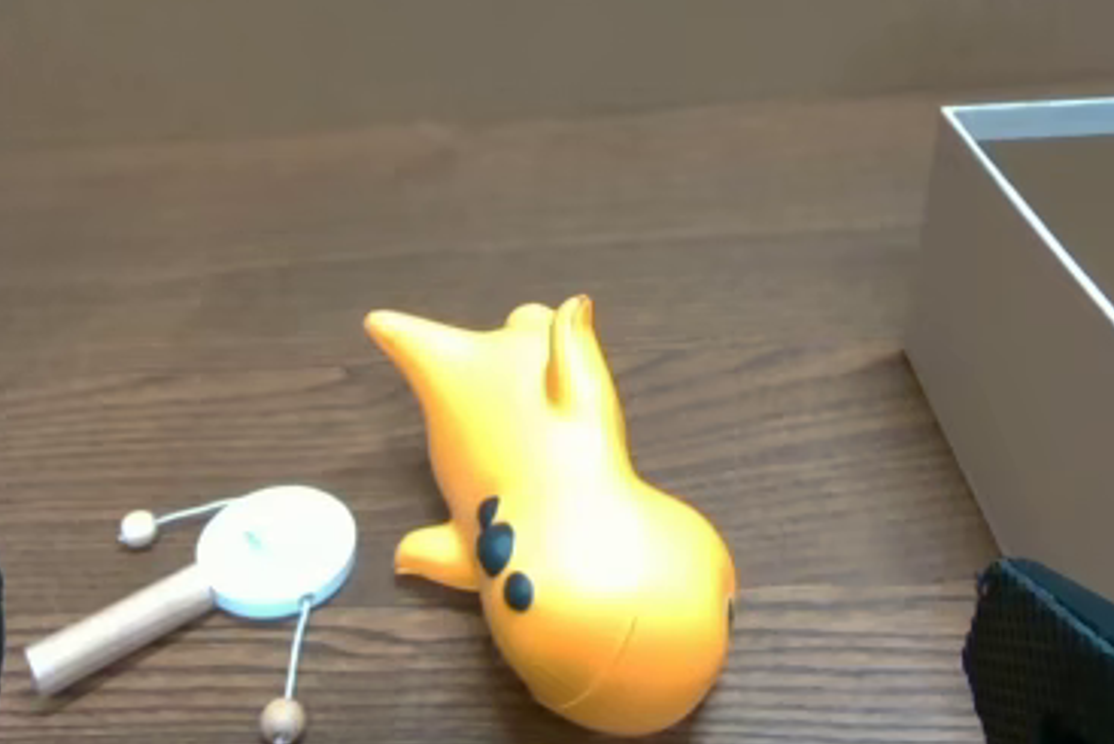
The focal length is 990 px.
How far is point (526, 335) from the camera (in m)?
0.308
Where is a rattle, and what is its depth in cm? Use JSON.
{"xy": [280, 539], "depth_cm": 31.2}
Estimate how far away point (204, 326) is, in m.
0.441
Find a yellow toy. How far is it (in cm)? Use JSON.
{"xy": [590, 557], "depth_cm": 23.6}
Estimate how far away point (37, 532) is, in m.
0.339
